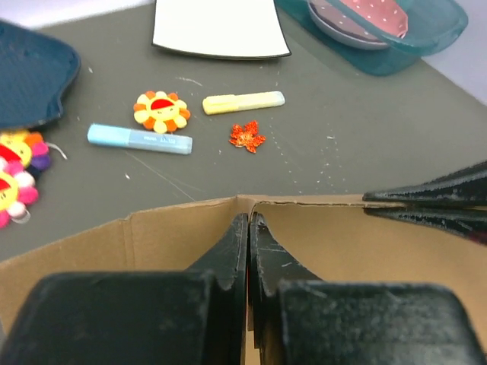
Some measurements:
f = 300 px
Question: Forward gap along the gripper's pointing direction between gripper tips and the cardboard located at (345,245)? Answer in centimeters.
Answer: Roughly 1.6 centimetres

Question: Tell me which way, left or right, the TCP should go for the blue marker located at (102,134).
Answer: Left

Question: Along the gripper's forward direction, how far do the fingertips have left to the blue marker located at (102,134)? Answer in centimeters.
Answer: Roughly 17.6 centimetres

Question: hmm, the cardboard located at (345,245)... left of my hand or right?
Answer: Right

